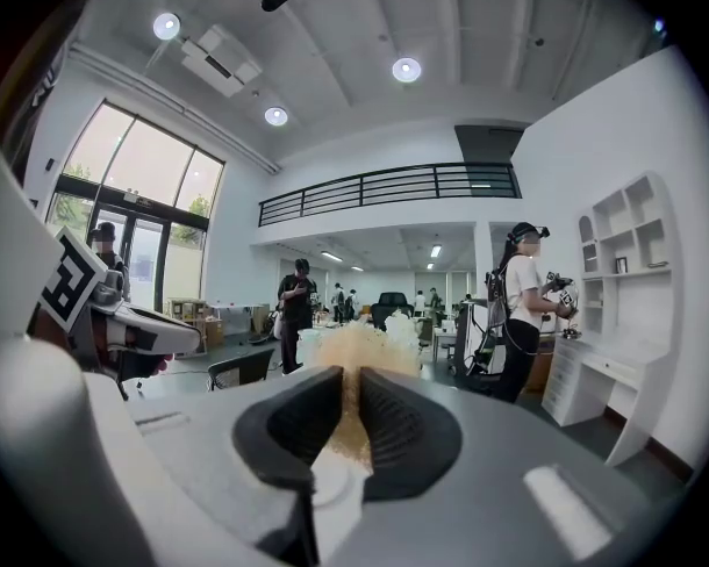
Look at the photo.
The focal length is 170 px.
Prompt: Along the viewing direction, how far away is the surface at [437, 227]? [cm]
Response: 297.8 centimeters.

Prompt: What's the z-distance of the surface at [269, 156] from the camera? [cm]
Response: 420.7 centimeters.

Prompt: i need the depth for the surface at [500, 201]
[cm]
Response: 239.8 centimeters.

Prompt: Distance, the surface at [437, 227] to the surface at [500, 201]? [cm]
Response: 125.9 centimeters.

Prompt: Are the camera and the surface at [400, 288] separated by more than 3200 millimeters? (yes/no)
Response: Yes.

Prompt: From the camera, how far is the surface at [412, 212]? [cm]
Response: 297.5 centimeters.

